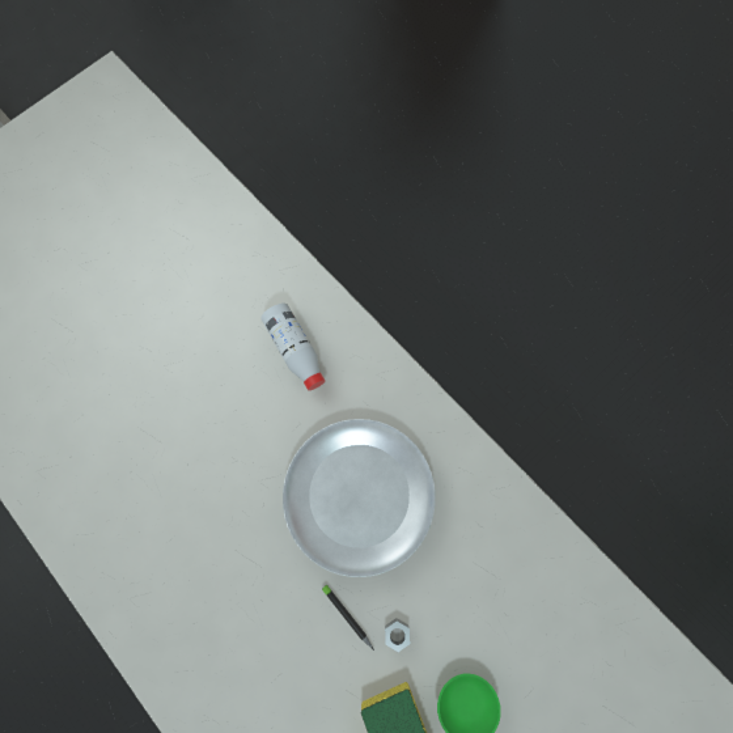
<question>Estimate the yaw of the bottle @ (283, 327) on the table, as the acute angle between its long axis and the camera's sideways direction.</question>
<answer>Approx. 60°</answer>
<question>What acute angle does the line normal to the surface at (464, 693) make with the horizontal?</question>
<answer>Approx. 89°</answer>
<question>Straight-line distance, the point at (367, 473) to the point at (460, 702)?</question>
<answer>Approx. 315mm</answer>
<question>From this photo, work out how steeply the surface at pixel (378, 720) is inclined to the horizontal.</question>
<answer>Approx. 0°</answer>
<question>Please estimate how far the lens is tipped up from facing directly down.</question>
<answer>Approx. 14°</answer>
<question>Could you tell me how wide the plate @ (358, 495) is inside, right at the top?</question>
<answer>Approx. 210mm</answer>
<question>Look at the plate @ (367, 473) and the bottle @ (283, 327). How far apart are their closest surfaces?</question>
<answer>Approx. 61mm</answer>
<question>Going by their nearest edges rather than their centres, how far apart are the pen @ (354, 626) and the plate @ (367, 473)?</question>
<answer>Approx. 27mm</answer>
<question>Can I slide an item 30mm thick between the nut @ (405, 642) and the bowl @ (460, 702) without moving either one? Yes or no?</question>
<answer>Yes</answer>
